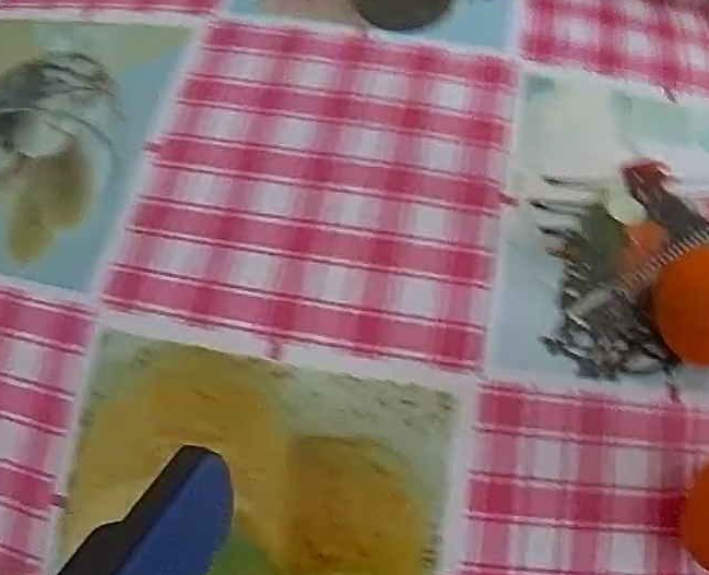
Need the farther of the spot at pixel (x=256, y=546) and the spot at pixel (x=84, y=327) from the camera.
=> the spot at pixel (x=84, y=327)
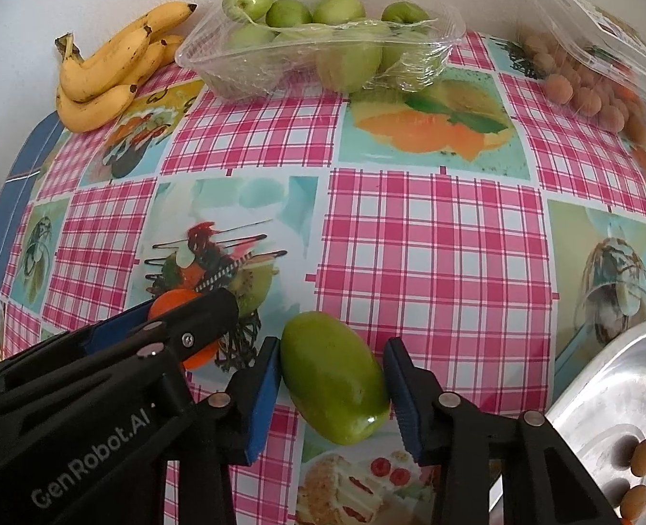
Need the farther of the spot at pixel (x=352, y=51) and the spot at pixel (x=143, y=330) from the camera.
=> the spot at pixel (x=352, y=51)
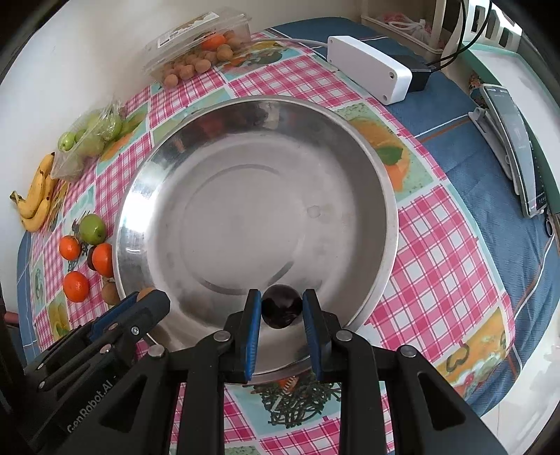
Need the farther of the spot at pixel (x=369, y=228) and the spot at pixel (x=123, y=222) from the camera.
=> the spot at pixel (x=123, y=222)
